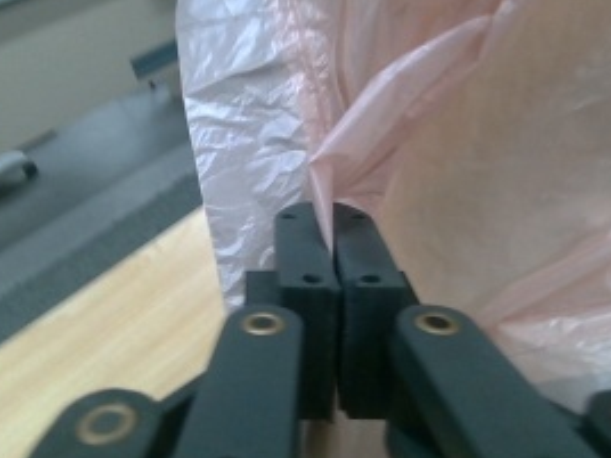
Of the spot at (x=1, y=265) and the spot at (x=99, y=137), the one sitting further away is the spot at (x=99, y=137).
The spot at (x=42, y=37) has a depth from the camera of 1.20 meters.
The image puts the spot at (x=422, y=372) at a depth of 0.06 meters.
Measured from the camera, the spot at (x=520, y=450) is 0.05 meters away.
